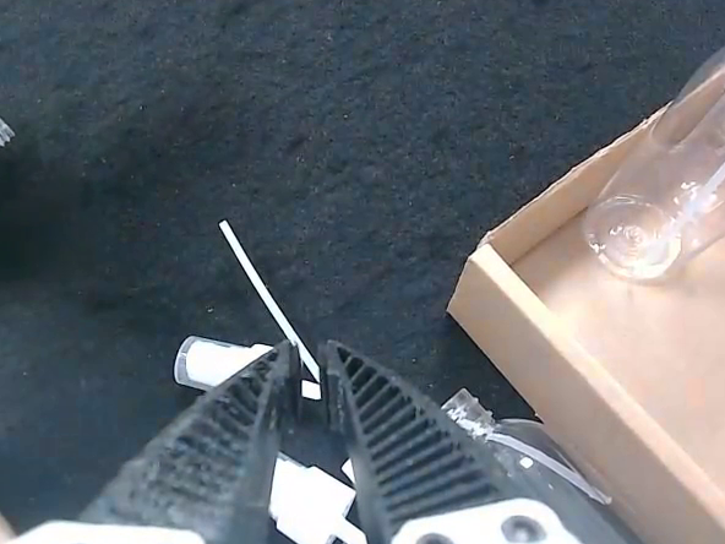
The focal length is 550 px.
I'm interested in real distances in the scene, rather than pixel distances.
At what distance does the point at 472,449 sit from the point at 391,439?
14 millimetres

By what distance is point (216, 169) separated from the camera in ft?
0.76

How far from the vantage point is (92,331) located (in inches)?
8.03

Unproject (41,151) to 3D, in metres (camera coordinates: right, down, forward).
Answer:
(-0.135, -0.051, 0.231)

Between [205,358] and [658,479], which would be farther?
[205,358]

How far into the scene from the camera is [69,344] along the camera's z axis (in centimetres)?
20.2

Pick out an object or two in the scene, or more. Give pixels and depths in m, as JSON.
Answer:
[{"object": "thin white dip tube", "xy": [257, 284], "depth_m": 0.213}]

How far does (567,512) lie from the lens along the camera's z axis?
173mm

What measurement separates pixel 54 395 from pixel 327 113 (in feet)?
0.51

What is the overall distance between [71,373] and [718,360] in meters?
0.23

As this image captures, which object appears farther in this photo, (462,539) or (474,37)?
(474,37)

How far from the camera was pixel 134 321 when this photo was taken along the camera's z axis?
20.6cm

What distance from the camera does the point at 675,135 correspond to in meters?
0.17

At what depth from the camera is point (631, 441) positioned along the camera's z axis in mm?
146

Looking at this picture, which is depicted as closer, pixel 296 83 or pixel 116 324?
pixel 116 324

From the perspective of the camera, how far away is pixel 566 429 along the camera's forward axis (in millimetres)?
179

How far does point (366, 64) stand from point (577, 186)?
0.385ft

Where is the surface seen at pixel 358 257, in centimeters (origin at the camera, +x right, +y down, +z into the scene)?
(-0.2, -0.6, 21.8)
